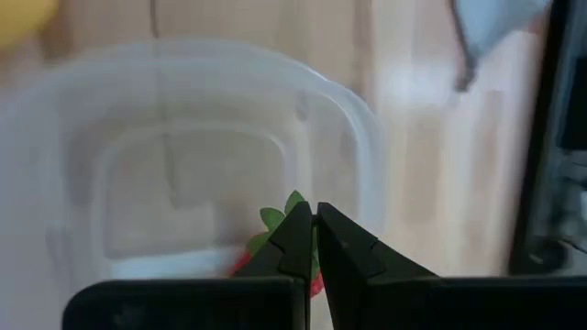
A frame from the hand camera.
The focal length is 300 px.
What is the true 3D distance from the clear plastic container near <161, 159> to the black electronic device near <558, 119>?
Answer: Approx. 38.3 cm
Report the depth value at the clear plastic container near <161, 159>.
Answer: Approx. 15.5 cm
